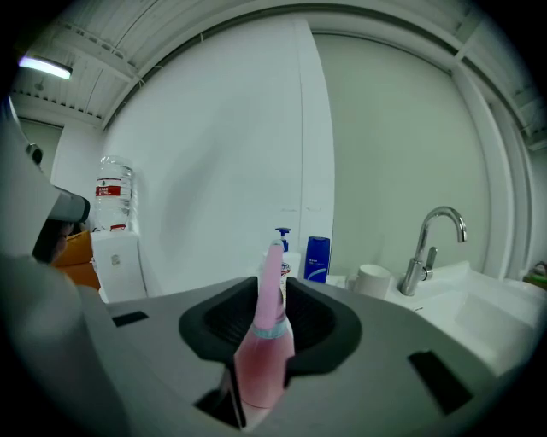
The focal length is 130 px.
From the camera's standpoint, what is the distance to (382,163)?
0.43m

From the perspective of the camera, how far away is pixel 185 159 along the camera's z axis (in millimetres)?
458

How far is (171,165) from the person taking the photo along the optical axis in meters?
0.48

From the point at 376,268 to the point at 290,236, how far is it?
0.814 feet

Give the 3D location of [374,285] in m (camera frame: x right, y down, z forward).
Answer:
(0.235, 0.160, 0.233)

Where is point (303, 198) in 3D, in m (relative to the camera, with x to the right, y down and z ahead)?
(0.085, -0.051, 0.354)

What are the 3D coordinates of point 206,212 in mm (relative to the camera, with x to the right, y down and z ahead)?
(-240, -16, 430)

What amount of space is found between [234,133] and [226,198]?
23.8cm

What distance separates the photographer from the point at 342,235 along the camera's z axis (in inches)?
18.39

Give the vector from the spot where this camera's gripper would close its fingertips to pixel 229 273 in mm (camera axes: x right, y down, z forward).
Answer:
(-144, 143, 302)

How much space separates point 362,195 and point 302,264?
1.218 ft

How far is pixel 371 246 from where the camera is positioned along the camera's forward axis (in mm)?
439

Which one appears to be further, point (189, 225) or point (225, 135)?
point (189, 225)

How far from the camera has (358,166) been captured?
1.476ft

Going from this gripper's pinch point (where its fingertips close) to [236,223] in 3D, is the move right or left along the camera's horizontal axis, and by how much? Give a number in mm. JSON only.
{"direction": "left", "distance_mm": 112}

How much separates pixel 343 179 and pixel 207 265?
2.028ft

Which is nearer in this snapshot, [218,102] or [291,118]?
[291,118]

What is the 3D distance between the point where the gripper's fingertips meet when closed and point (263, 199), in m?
0.29

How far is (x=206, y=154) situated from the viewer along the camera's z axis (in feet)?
1.41

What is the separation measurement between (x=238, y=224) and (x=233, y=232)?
0.03 meters

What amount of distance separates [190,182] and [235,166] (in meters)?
0.21

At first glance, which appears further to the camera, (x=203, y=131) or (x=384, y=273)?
(x=203, y=131)

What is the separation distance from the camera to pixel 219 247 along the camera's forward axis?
1.372 feet

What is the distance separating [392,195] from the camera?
16.47 inches

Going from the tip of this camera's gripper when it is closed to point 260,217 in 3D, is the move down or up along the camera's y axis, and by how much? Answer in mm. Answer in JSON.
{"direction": "up", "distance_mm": 51}

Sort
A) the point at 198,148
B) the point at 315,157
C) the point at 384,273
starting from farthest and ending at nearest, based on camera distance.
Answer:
the point at 198,148 > the point at 315,157 > the point at 384,273

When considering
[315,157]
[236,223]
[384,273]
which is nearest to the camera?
[384,273]
